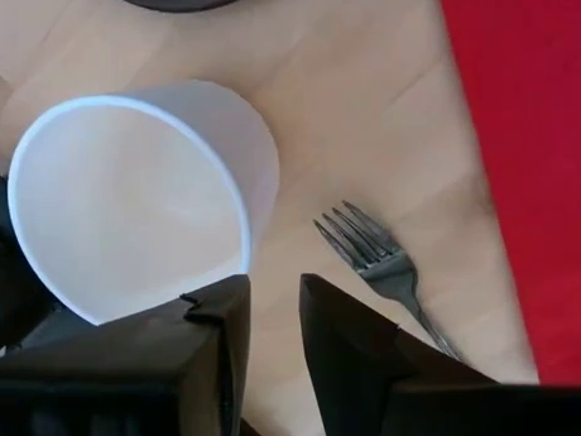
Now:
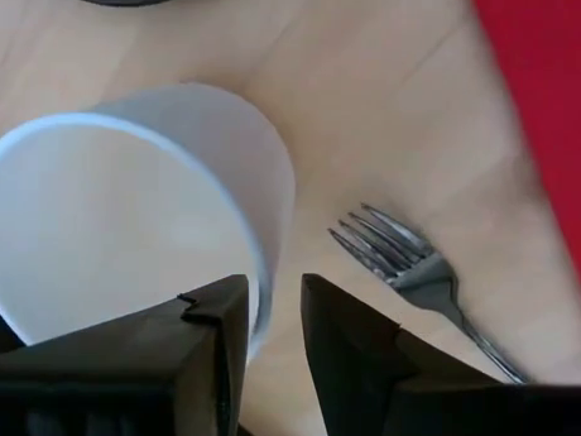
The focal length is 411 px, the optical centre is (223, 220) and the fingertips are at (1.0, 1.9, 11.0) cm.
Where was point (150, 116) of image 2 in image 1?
[175, 106]
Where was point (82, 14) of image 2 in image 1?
[119, 11]
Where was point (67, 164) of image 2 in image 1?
[101, 141]
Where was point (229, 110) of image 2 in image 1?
[239, 109]
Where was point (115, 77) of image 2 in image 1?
[141, 69]
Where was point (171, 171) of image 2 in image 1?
[181, 155]
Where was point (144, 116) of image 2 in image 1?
[170, 106]
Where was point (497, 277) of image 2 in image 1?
[449, 276]
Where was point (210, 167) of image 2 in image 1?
[221, 156]
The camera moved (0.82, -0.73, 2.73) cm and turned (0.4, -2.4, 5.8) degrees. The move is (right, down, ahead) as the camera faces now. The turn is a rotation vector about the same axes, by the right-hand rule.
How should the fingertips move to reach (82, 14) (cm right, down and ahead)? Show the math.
Same point in image 1: (119, 11)
Lens distortion: small
Corrected for the turn = (119, 11) rotated by (-0.4, 2.4, -5.8) degrees = (117, 27)
Shift in x = 117 - 82 = 35 px
Pixels from centre = 117 - 223 = -106 px
Depth = (focal length · move right - pixels from centre · move ahead) / shift = (411 · 0.82 - (-106) · 2.73) / 35 = (337.02 - (-289.38)) / 35 = 626.4 / 35 = 17.9 cm
Right of the camera = (x - centre x) · depth / focal length = (82 - 223) · 17.9 / 411 = -6.1 cm
Down from the camera = (y - centre y) · depth / focal length = (14 - 220) · 17.9 / 411 = -9.0 cm
Offset = (right, down, depth) - fingertips = (-6.1, -9.0, 17.9) - (1.0, 1.9, 11.0) = (-7.1, -10.9, 6.9) cm
Between the fingers? no
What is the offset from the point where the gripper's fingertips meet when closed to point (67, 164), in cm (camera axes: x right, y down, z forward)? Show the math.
Same point in image 1: (101, 141)
Lens distortion: small
Corrected for the turn = (101, 141) rotated by (-0.4, 2.4, -5.8) degrees = (113, 157)
Shift in x = 113 - 67 = 46 px
Pixels from centre = 113 - 223 = -110 px
Depth = (focal length · move right - pixels from centre · move ahead) / shift = (411 · 0.82 - (-110) · 2.73) / 46 = (337.02 - (-300.3)) / 46 = 637.32 / 46 = 13.9 cm
Right of the camera = (x - centre x) · depth / focal length = (67 - 223) · 13.9 / 411 = -5.3 cm
Down from the camera = (y - centre y) · depth / focal length = (164 - 220) · 13.9 / 411 = -1.9 cm
Offset = (right, down, depth) - fingertips = (-5.3, -1.9, 13.9) - (1.0, 1.9, 11.0) = (-6.3, -3.8, 2.9) cm
Between the fingers? no
